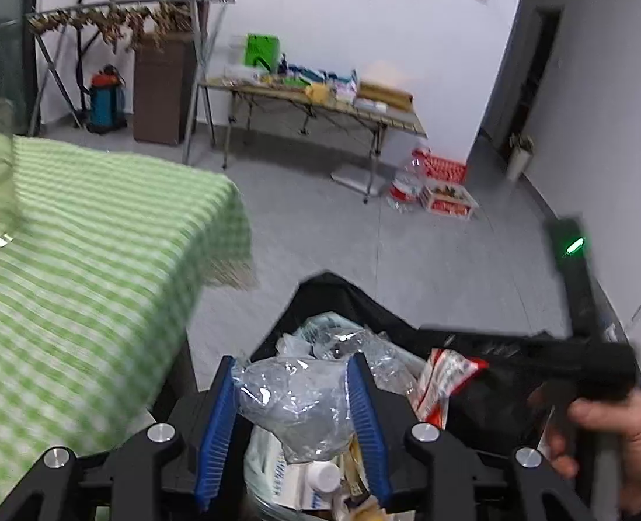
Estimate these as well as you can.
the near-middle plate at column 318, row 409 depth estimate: Not in the image.
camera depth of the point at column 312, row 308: 60.0 centimetres.
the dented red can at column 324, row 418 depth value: Not found.
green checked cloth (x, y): column 2, row 320
